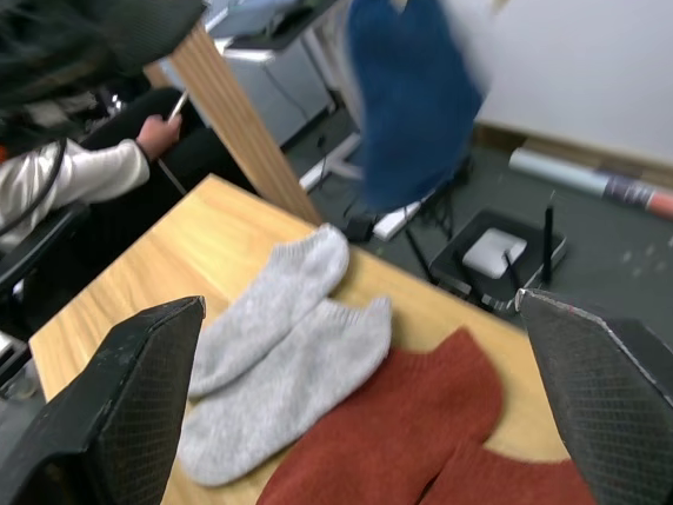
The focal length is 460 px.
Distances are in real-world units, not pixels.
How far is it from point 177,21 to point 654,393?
182 mm

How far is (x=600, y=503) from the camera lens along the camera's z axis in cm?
7.6

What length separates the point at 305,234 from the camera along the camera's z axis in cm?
47.2

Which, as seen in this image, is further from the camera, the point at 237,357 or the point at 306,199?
the point at 306,199

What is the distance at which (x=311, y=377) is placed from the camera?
0.346 m

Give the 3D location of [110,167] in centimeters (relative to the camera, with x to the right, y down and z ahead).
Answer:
(-52.9, -19.7, 106.2)

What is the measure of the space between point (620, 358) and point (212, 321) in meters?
0.406

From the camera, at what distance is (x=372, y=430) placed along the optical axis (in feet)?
0.981

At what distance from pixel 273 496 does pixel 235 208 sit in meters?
0.363

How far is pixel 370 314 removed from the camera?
35.4cm

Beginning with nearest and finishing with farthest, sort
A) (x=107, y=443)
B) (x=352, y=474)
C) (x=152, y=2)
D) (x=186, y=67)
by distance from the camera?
(x=107, y=443) < (x=152, y=2) < (x=352, y=474) < (x=186, y=67)

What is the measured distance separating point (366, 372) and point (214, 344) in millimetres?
155

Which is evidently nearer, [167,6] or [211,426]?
[167,6]

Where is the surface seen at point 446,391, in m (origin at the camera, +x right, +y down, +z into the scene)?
(0.070, 0.088, 0.294)

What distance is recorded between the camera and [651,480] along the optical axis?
6.5cm

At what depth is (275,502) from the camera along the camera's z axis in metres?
0.289

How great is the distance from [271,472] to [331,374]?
0.079m

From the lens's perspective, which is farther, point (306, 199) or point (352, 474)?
point (306, 199)

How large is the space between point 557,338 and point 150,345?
0.075 meters

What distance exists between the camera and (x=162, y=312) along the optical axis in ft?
0.283

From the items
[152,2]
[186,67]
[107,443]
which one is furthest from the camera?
[186,67]

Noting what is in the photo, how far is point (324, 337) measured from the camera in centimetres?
36.4

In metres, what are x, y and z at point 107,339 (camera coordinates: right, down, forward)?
(-0.038, 0.015, 0.076)
